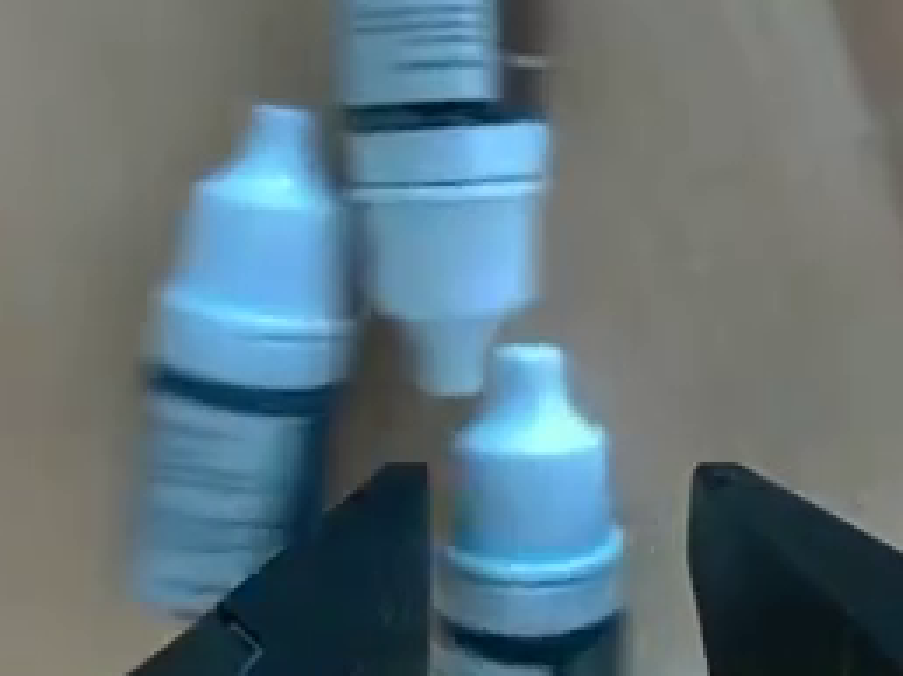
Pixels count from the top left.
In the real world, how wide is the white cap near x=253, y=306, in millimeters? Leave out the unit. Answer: 15
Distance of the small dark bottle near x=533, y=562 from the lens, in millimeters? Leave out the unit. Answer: 105
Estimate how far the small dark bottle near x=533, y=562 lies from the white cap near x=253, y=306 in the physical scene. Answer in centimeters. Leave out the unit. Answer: 3.5
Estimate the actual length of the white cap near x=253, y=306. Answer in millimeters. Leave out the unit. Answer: 26
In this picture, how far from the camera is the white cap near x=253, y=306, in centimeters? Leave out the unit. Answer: 10.4
